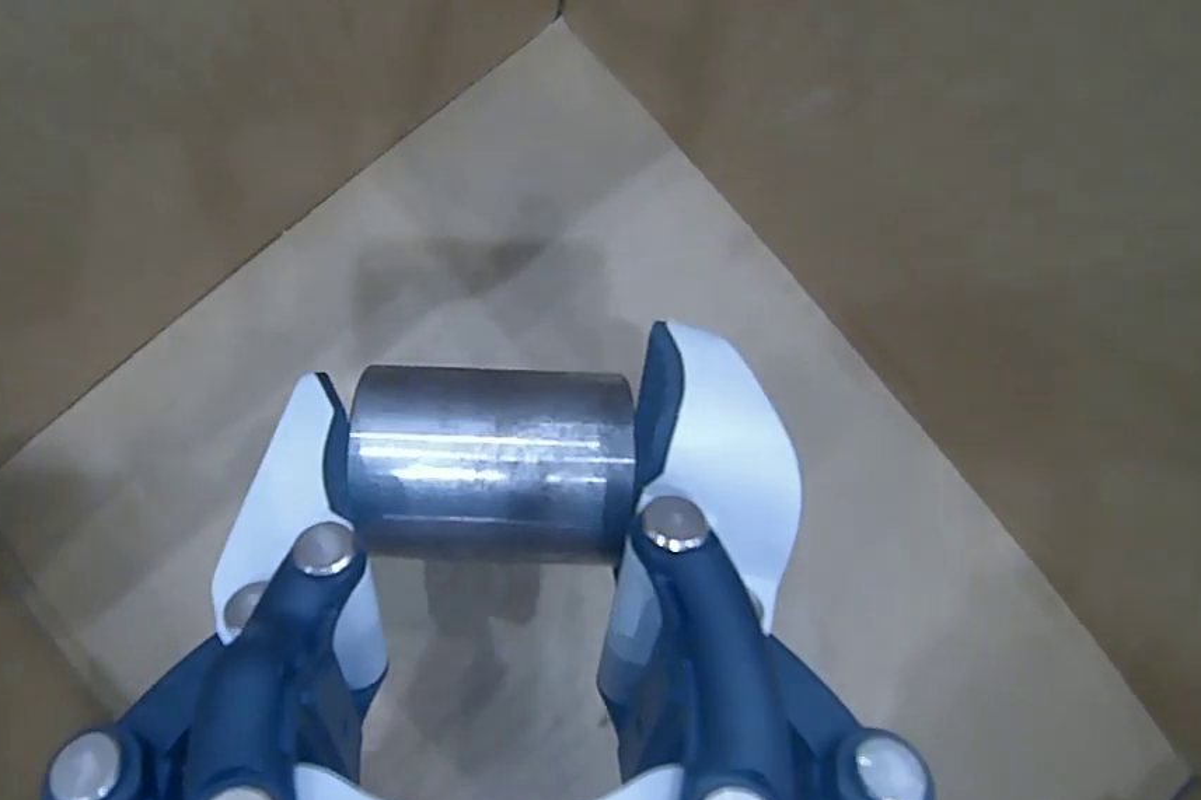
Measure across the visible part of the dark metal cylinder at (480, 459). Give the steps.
Real size ~ 3.2 cm
Endpoints: (477, 558), (483, 369)
Size in pixels = sqrt((483 - 477)**2 + (558 - 369)**2) = 189 px
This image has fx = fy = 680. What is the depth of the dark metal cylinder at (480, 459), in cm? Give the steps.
Distance from the camera = focal length * real size / size in pixels = 680 * 3.2 / 189 = 11.5 cm
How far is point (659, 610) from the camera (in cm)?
8.3
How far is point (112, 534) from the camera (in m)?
0.203
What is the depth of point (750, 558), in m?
0.090
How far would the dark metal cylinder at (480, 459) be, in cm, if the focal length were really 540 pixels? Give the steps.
Distance from the camera = focal length * real size / size in pixels = 540 * 3.2 / 189 = 9.1 cm
